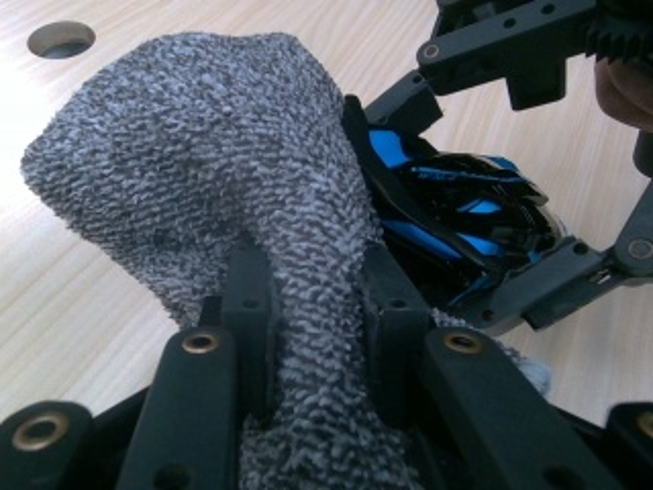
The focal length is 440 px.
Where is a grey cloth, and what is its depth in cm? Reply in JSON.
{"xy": [239, 172], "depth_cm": 9.1}
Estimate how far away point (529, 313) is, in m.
0.12
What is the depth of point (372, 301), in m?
0.08
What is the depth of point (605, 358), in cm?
21.9
